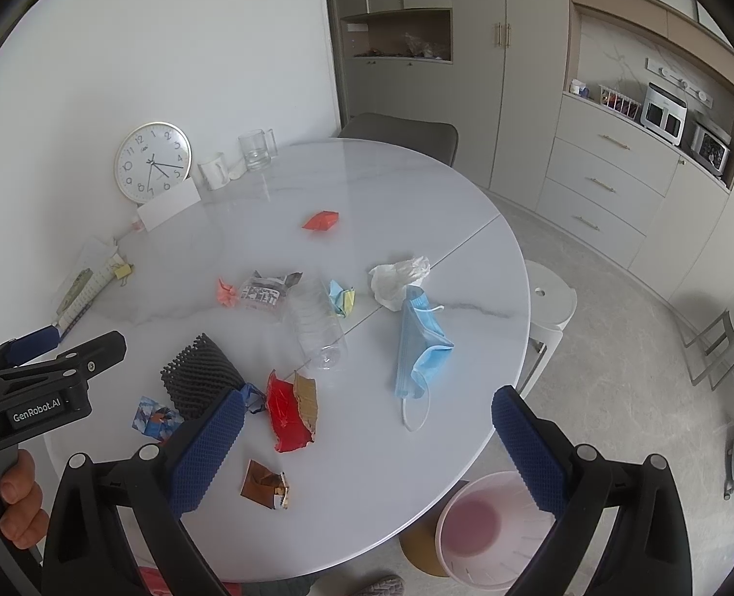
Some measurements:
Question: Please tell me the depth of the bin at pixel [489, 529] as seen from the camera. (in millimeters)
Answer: approximately 485 mm

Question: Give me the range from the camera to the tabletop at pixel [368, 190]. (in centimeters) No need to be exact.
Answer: approximately 69 cm

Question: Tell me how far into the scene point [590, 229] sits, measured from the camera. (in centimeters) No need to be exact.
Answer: approximately 151 cm

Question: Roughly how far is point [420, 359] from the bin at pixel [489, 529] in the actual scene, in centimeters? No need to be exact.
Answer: approximately 52 cm

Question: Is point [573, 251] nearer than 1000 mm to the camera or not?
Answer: no

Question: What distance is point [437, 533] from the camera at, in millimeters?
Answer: approximately 389 mm

